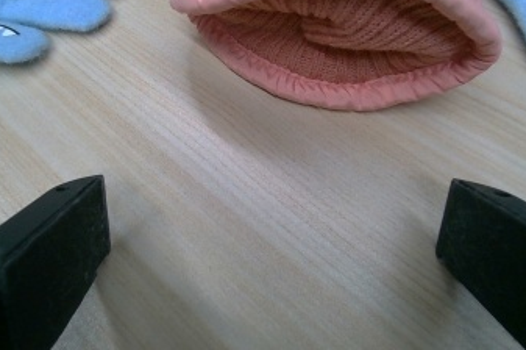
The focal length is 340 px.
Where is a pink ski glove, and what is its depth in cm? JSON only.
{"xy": [333, 46], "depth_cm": 10.3}
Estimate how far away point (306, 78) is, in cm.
11.7
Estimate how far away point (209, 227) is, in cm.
10.0
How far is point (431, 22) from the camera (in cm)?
8.8
